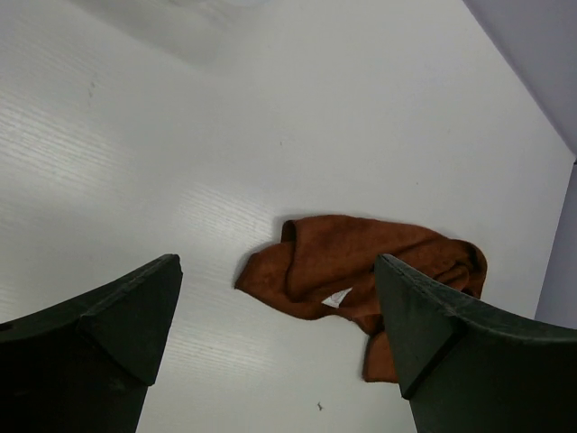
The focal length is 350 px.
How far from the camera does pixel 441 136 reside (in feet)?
1.745

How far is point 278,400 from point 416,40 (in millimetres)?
503

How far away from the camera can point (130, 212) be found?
304mm

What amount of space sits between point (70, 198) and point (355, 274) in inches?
12.18

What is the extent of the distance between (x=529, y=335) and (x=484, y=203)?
2.048 feet

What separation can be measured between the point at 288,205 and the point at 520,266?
56.8 cm

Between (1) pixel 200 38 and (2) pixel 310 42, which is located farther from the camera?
(2) pixel 310 42

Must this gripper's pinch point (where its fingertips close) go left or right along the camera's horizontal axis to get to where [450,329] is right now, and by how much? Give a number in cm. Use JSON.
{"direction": "right", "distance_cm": 4.3}

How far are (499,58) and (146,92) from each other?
599 mm

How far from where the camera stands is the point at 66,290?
28.1 centimetres

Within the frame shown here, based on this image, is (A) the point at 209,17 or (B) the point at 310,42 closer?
(A) the point at 209,17

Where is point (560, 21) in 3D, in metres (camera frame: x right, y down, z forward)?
(0.406, -0.302, 0.528)

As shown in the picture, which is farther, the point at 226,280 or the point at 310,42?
the point at 310,42

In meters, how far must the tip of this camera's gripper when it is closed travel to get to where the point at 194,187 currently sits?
0.208

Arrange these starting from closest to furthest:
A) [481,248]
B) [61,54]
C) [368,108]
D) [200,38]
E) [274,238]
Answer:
[61,54], [200,38], [274,238], [368,108], [481,248]

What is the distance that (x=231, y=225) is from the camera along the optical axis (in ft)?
1.169

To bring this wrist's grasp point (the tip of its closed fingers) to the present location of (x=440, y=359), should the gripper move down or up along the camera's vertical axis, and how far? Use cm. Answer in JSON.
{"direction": "down", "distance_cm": 1.8}

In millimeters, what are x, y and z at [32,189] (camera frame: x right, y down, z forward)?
(-197, -24, 265)

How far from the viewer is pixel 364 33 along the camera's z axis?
1.432 ft

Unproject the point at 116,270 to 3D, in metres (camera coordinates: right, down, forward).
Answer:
(-0.149, 0.042, 0.301)

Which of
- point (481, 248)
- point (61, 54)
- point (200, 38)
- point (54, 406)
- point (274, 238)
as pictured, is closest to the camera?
point (54, 406)

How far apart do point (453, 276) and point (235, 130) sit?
397 mm

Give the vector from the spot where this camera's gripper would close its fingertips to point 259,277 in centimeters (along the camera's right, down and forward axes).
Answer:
(-2.7, 4.2, 21.7)

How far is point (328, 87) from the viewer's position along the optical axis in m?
0.411

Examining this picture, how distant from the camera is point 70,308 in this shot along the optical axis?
88mm

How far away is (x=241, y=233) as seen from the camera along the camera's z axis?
0.362 metres

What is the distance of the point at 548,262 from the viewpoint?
806mm
